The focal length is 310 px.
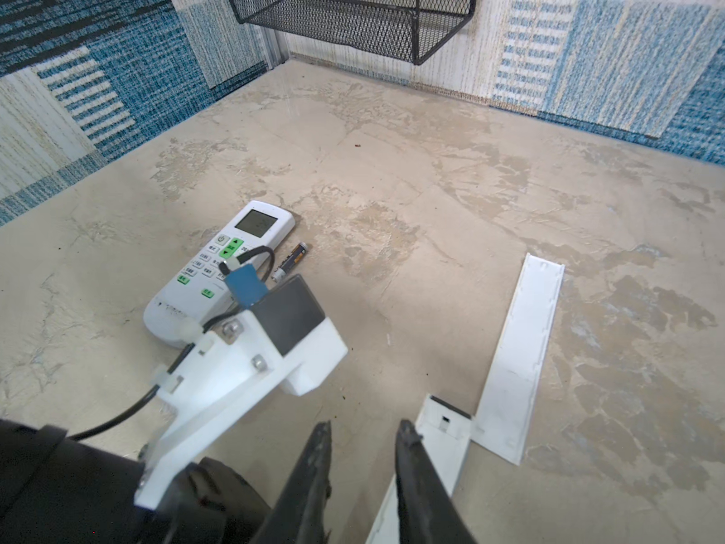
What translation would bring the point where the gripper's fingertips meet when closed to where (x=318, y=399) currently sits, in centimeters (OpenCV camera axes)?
(-2.9, 3.3, 11.7)

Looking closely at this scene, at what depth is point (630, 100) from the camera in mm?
343

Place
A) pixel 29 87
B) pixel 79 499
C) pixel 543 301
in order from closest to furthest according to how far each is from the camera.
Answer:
pixel 79 499 < pixel 543 301 < pixel 29 87

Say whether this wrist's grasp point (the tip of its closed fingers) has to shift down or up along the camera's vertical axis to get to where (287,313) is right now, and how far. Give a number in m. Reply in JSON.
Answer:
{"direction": "up", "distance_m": 0.032}

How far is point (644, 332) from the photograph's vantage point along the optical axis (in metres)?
0.215

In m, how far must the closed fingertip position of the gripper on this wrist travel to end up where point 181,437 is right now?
0.062

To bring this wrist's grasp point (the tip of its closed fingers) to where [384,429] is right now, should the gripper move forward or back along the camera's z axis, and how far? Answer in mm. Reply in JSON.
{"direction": "forward", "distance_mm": 102}

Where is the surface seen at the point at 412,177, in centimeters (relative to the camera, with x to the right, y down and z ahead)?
(5.5, -9.8, 33.8)

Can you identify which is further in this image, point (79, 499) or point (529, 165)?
point (529, 165)

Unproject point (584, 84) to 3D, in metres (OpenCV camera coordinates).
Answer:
(0.263, -0.208, 0.359)

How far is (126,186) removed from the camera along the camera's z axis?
38.5 centimetres

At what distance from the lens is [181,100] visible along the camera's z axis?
1.753ft

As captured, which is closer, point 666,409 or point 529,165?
point 666,409

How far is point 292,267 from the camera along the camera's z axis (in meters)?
0.282

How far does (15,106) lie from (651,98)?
2.508ft

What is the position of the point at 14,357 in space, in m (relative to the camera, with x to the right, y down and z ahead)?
(-0.294, 0.067, 0.259)

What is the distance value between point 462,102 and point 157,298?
0.426 metres

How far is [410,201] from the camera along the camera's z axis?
1.034ft

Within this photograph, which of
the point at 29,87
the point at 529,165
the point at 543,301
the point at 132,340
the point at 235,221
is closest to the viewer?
the point at 543,301

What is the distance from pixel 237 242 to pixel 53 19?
404 mm

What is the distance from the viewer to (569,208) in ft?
0.942

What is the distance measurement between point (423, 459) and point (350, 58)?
60.7 cm

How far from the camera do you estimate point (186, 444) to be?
101mm

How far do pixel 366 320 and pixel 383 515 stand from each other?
0.116 meters

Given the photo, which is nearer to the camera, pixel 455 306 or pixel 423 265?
pixel 455 306

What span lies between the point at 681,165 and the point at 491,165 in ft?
0.596

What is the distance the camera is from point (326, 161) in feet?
1.218
